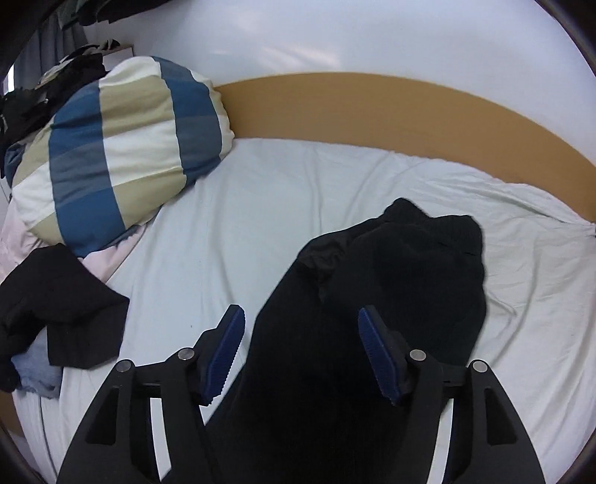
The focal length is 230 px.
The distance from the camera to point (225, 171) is 22.4 inches.
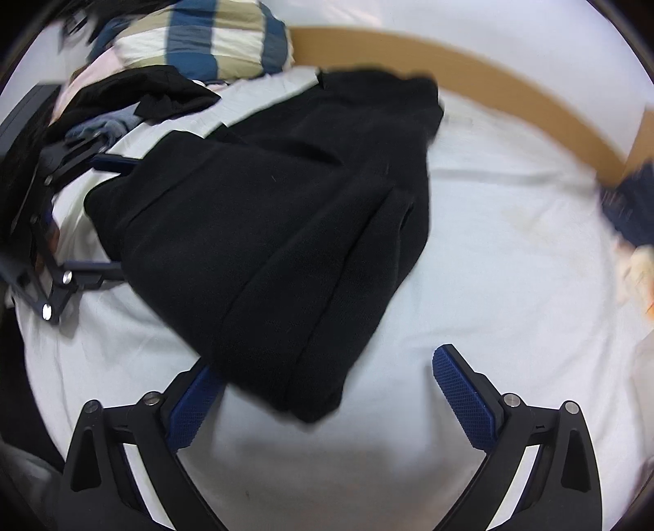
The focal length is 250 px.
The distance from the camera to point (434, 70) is 25.5 inches.
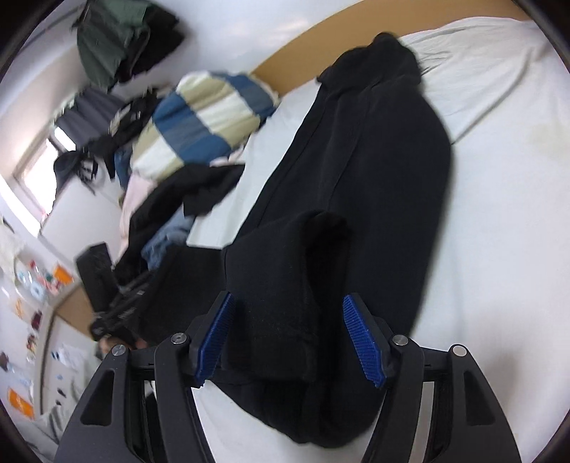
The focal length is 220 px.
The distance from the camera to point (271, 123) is 27.6 inches.
